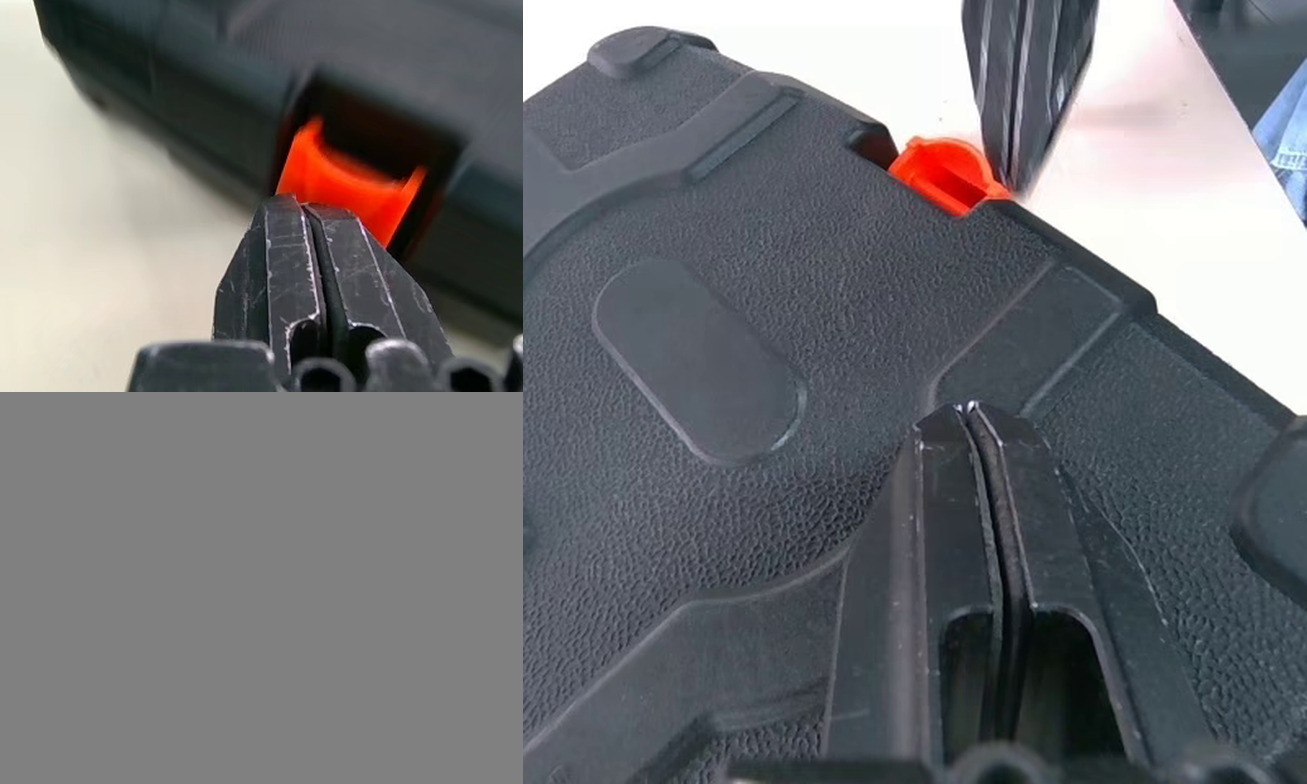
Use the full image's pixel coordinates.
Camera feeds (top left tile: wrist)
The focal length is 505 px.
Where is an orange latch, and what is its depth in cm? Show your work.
Location: (343, 174)
Edges: (290, 150), (407, 209)
Apparent size = sqrt((407 - 290)**2 + (209 - 150)**2) = 131 px
Real size ~ 2.7 cm
Depth = focal length * real size / apparent size = 505 * 2.7 / 131 = 10.4 cm
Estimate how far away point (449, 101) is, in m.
0.107
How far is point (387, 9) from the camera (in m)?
0.124
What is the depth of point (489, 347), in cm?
12.7
